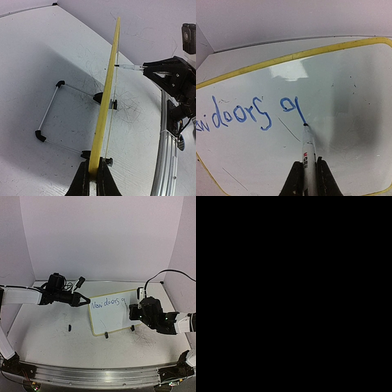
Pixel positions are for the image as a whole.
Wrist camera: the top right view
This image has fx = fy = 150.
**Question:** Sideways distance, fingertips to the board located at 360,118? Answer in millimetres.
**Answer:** Best guess: 46mm right.

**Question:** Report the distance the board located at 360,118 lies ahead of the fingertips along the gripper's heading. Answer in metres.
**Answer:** Approx. 0.049m.

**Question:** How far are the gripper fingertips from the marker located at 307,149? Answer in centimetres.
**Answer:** Distance is 1.7cm.

